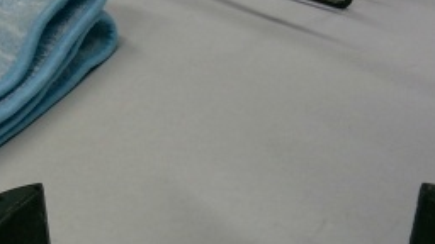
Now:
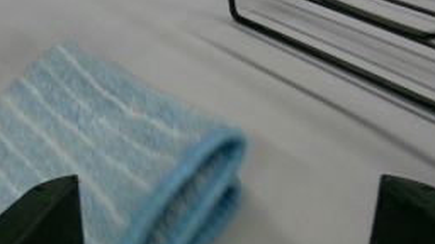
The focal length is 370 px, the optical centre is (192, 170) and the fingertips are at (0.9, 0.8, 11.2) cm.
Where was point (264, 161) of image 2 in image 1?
[135, 23]
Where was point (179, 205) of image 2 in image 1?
[63, 26]
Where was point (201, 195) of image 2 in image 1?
[78, 18]
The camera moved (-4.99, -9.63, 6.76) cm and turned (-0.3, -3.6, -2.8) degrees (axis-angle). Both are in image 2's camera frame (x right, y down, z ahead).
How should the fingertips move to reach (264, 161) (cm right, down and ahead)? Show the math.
Same point in image 1: (135, 23)
Lens distortion: small
With the camera's turn undone = (135, 23) rotated by (0.3, 3.6, 2.8) degrees = (166, 20)
Disparity in y = 20 - 161 = -141 px
Pixels from centre = 20 - 170 = -150 px
Depth = (focal length × move down - pixels from centre × move ahead) / disparity = (370 × (-9.63) - (-150) × 6.76) / (-141) = (-3563.1 - (-1014)) / (-141) = -2549.1 / (-141) = 18.1 cm
Right of the camera = (x - centre x) × depth / focal length = (264 - 192) × 18.1 / 370 = 3.5 cm
Down from the camera = (y - centre y) × depth / focal length = (161 - 170) × 18.1 / 370 = -0.4 cm
From the fingertips = (right, down, depth) - fingertips = (3.5, -0.4, 18.1) - (0.9, 0.8, 11.2) = (2.6, -1.2, 6.9) cm
Would closing now pinch that exact spot? no
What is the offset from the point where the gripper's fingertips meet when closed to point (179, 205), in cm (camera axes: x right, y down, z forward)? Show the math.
Same point in image 1: (63, 26)
Lens distortion: small
With the camera's turn undone = (63, 26) rotated by (0.3, 3.6, 2.8) degrees = (95, 21)
Disparity in y = 21 - 205 = -184 px
Pixels from centre = 21 - 170 = -149 px
Depth = (focal length × move down - pixels from centre × move ahead) / disparity = (370 × (-9.63) - (-149) × 6.76) / (-184) = (-3563.1 - (-1007.24)) / (-184) = -2555.86 / (-184) = 13.9 cm
Right of the camera = (x - centre x) × depth / focal length = (179 - 192) × 13.9 / 370 = -0.5 cm
Down from the camera = (y - centre y) × depth / focal length = (205 - 170) × 13.9 / 370 = 1.3 cm
From the fingertips = (right, down, depth) - fingertips = (-0.5, 1.3, 13.9) - (0.9, 0.8, 11.2) = (-1.4, 0.5, 2.7) cm
Would closing now pinch that exact spot? no
